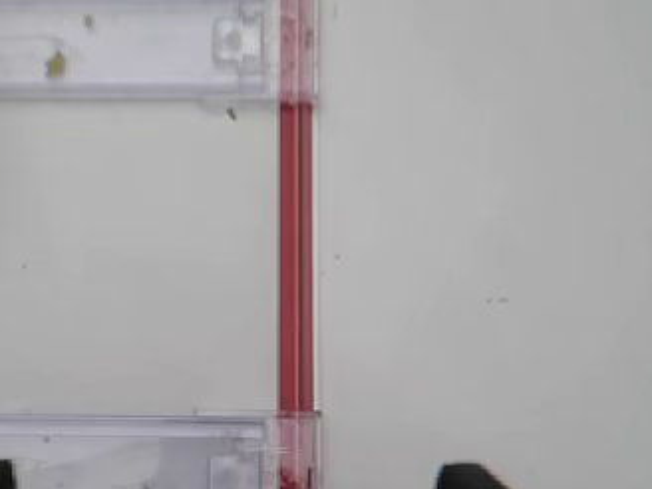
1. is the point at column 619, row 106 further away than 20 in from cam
Nope
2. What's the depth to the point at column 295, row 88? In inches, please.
11.6 in
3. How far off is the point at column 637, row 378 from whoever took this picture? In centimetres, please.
28.9 cm
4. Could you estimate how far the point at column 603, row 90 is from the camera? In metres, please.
0.303 m
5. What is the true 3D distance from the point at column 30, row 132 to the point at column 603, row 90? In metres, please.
0.172 m
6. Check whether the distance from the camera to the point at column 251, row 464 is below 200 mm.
Nope
